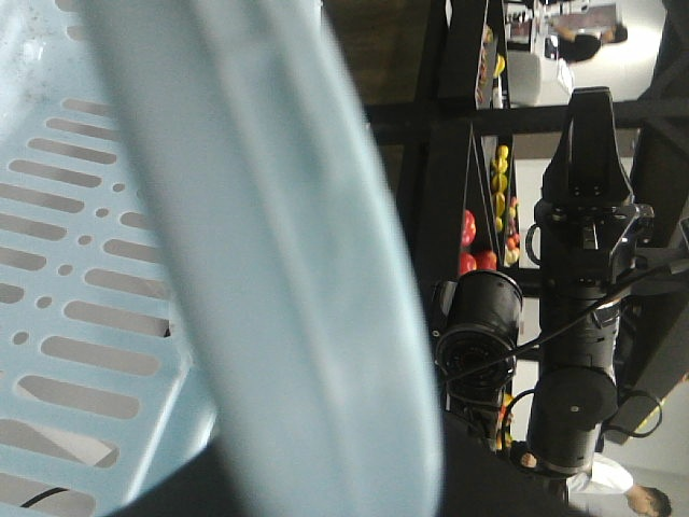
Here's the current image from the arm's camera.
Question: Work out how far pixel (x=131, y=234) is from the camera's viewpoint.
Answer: 27.5 centimetres

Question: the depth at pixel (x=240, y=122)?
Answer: 6.2 centimetres

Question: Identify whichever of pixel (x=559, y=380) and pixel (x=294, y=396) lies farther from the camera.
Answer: pixel (x=559, y=380)

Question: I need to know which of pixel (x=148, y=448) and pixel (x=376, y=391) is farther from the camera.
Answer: pixel (x=148, y=448)

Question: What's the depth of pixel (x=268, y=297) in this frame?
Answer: 6.6 centimetres

